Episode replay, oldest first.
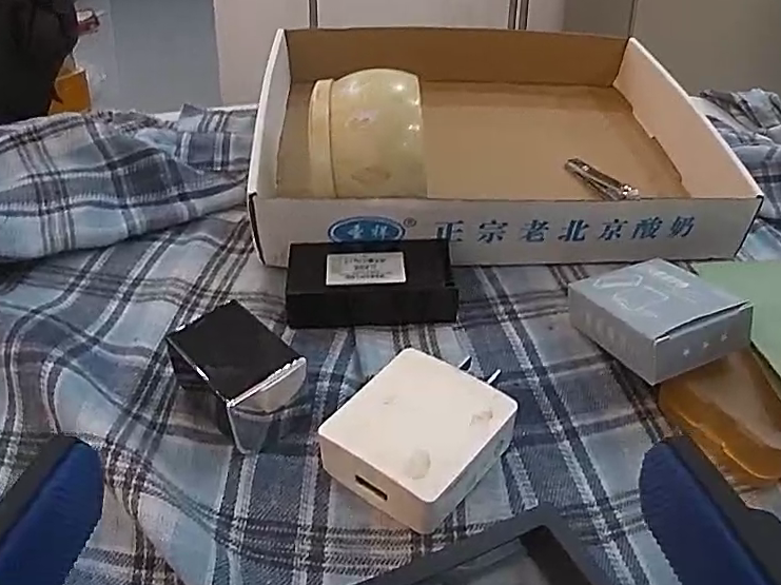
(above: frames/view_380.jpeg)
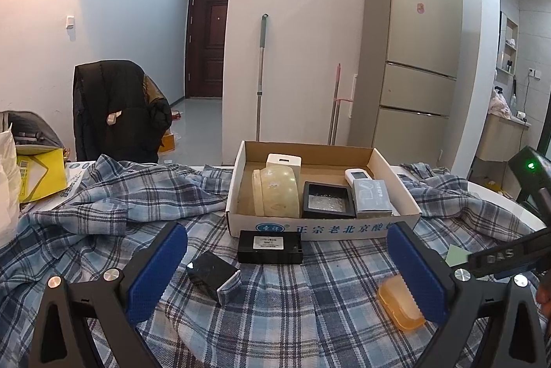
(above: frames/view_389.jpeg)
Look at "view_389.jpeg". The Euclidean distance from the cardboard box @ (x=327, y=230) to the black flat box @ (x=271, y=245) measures 6.7 centimetres.
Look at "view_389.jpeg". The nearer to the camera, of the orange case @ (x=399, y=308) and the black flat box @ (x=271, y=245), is the orange case.
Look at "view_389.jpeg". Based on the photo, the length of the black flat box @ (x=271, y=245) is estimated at 6.5 centimetres.
